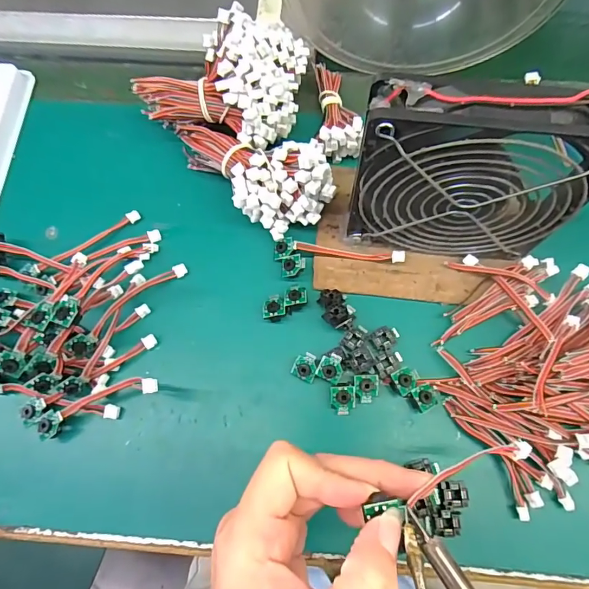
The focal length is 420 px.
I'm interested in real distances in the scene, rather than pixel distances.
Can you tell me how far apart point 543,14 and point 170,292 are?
0.305m

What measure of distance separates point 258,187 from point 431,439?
19.1 cm

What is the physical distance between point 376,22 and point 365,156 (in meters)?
0.165

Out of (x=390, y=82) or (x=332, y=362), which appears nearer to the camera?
(x=390, y=82)

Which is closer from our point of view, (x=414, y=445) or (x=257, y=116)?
(x=414, y=445)

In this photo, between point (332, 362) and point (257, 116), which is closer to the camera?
point (332, 362)

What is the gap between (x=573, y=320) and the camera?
10.04 inches

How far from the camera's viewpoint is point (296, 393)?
0.264m

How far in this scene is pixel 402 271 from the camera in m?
0.287

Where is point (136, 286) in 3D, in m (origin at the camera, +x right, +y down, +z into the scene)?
(-0.105, -0.005, 0.284)

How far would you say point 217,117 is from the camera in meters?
0.301

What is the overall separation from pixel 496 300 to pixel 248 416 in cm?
17.5

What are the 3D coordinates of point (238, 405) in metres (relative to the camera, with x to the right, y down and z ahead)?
(-0.035, 0.070, 0.266)

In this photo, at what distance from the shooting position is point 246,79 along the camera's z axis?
278 mm

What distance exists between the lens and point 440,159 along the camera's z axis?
20.3cm

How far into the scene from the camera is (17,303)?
0.283 meters

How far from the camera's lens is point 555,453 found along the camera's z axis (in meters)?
0.240

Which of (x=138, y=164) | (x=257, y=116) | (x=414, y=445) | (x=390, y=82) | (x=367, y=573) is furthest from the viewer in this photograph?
(x=138, y=164)

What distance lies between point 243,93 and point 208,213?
3.31 inches

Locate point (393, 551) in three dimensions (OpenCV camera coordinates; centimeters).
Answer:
(3.6, 9.4, 15.3)

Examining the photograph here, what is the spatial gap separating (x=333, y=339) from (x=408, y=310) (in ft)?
0.178

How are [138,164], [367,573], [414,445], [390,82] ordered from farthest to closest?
[138,164] → [414,445] → [390,82] → [367,573]

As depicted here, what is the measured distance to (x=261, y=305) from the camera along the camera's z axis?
0.280 metres
